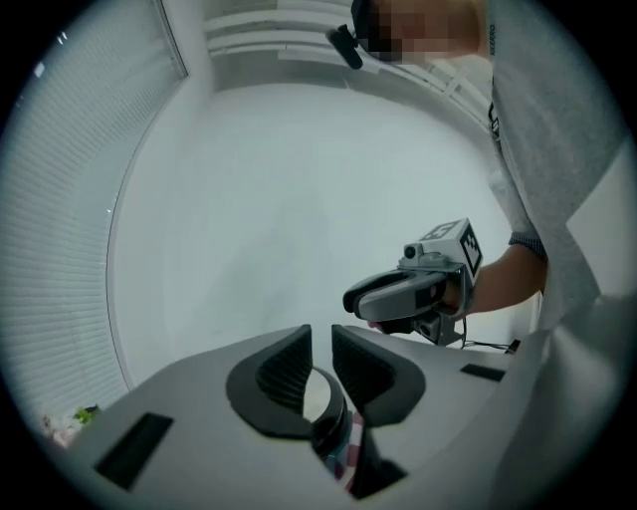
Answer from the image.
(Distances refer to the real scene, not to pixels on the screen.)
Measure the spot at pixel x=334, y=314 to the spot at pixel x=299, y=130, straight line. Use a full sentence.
The real-world distance between the spot at pixel x=334, y=314 and the spot at pixel x=299, y=130 is approximately 97.7 centimeters.
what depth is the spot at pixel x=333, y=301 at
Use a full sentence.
In camera coordinates, the spot at pixel x=333, y=301 has a depth of 61.6 centimeters.
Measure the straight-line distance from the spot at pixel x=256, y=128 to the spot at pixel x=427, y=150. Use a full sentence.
The real-world distance between the spot at pixel x=256, y=128 and the spot at pixel x=427, y=150 is approximately 119.7 centimeters.
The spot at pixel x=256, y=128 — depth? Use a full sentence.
The spot at pixel x=256, y=128 has a depth from the camera of 68.1 centimeters.
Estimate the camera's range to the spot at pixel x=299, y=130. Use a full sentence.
In this image, the depth of the spot at pixel x=299, y=130 is roughly 71.6 centimeters.
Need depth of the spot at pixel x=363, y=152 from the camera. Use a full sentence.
The range from the camera to the spot at pixel x=363, y=152 is 75.4 centimeters.
